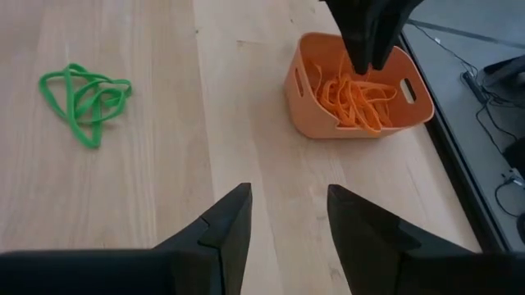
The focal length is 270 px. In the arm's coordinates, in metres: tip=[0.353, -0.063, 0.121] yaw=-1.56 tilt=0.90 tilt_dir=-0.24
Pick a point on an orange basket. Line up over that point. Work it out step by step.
Orange basket: at (321, 46)
Where the gripper would land: (230, 242)
Error right in the picture ≈ 0.075 m
Error up in the picture ≈ 0.194 m
Picture right, in the arm's axes = (cos(yaw), sin(yaw)) = (cos(-1.56), sin(-1.56)) = (0.011, -1.000)
Picture up, in the arm's axes = (-sin(yaw), cos(yaw)) = (1.000, 0.011)
Move = error right · picture right + error up · picture up = 0.075 · (0.011, -1.000) + 0.194 · (1.000, 0.011) = (0.195, -0.073) m
Target = tip + move = (0.353, -0.063) + (0.195, -0.073) = (0.548, -0.136) m
Distance to move = √(0.195² + (-0.073)²) = 0.208 m
Lined up before the move (within 0.02 m)? 0.208 ≥ 0.02, so no
